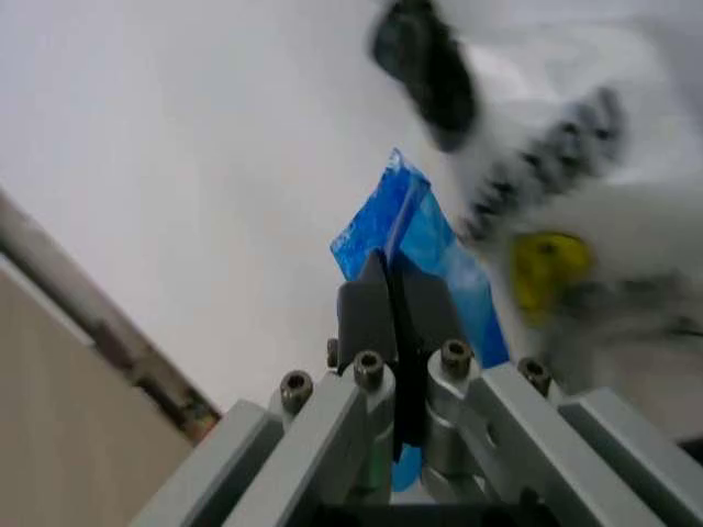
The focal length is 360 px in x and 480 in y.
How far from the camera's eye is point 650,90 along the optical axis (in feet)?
0.961

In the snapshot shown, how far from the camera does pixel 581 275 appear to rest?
0.377 metres

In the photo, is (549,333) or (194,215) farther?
(194,215)

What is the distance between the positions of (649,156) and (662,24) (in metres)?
0.084

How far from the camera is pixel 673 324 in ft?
1.186

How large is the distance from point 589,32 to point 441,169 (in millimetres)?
153

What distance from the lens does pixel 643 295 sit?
358 millimetres

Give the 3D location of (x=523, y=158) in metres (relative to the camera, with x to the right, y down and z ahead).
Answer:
(0.170, -0.080, 0.347)

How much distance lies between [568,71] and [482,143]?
84 millimetres

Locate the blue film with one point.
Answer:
(412, 236)

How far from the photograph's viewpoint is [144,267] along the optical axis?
0.707 meters

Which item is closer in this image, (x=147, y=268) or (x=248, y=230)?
(x=248, y=230)

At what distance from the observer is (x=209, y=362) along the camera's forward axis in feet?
2.599

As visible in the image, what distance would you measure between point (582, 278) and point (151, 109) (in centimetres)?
58.8

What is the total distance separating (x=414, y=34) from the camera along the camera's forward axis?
337 millimetres

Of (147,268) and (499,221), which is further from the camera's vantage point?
(147,268)

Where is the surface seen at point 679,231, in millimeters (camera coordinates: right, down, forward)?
(289, -24, 310)

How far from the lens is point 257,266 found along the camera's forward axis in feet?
1.970
